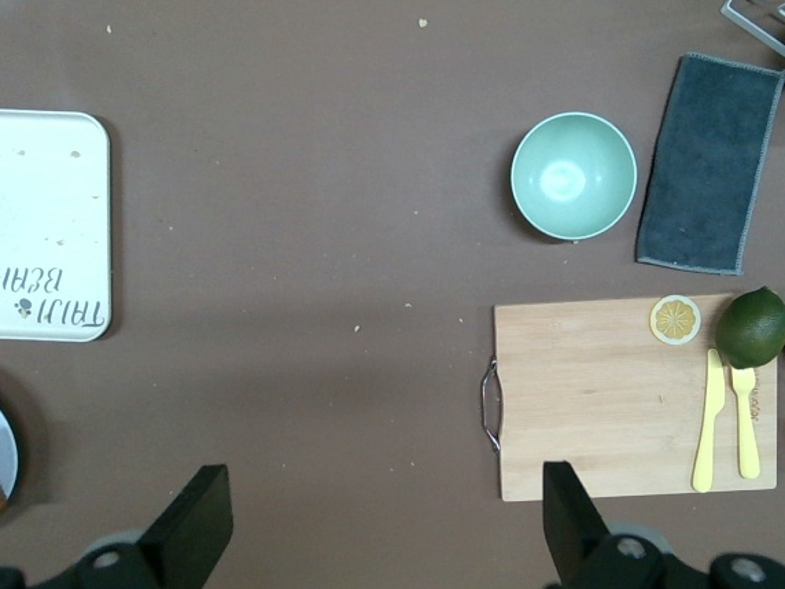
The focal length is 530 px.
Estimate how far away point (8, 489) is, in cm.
61.9
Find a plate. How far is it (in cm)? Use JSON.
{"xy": [45, 262], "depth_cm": 62.2}
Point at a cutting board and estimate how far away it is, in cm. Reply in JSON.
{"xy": [604, 398], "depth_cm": 61.8}
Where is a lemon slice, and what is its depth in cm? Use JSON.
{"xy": [674, 320], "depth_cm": 60.8}
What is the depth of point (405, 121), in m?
0.607
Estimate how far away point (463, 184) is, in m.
0.613
